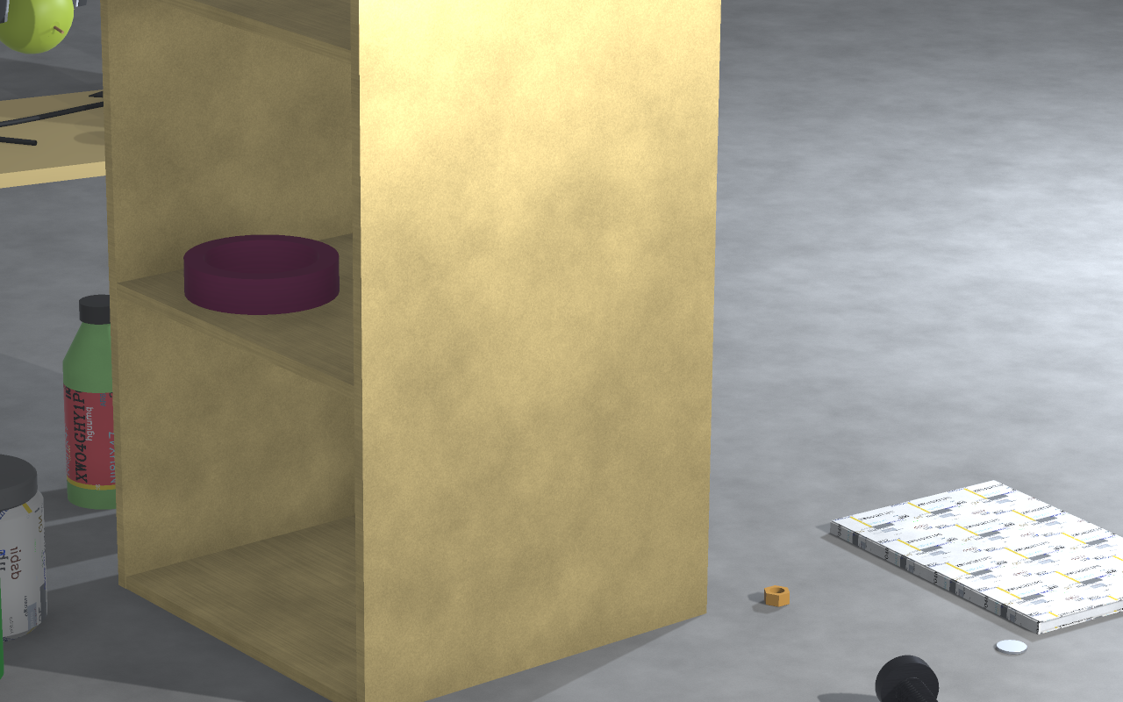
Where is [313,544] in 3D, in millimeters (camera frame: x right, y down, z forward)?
(-172, 135, 2513)

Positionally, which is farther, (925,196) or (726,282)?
(925,196)

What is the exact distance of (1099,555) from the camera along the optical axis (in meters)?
2.504

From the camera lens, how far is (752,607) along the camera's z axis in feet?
7.981

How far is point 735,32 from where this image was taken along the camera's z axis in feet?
13.231

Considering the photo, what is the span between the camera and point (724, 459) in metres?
2.710

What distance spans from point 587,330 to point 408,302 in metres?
0.148

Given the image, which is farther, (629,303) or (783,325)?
(783,325)

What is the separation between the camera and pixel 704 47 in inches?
90.25

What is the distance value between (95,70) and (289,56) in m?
1.447

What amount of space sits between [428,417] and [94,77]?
5.488 feet

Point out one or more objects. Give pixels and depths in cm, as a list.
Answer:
- nut [776,596]: 243.2 cm

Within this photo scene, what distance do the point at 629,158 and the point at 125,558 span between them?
46.2 cm

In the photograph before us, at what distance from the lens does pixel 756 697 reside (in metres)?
2.291

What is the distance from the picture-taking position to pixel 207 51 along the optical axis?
2.387 meters

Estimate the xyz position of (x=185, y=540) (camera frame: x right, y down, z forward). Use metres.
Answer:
(-0.258, 0.130, 2.477)

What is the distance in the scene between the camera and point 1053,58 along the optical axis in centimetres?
393.2
